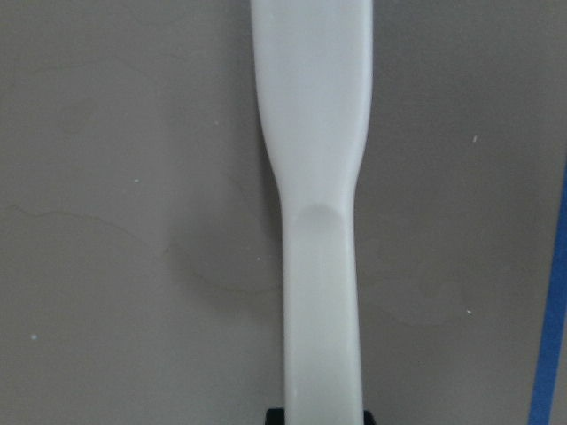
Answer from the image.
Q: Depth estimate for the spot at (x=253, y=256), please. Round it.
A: Approximately 20 cm
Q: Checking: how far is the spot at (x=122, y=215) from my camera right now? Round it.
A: Approximately 20 cm
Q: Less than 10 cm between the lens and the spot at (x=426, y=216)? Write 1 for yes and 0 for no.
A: 0
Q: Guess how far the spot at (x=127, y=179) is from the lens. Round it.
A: Approximately 20 cm
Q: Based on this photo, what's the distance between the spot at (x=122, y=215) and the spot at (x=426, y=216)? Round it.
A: Approximately 15 cm
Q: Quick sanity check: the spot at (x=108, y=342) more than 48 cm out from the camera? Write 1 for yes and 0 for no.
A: 0
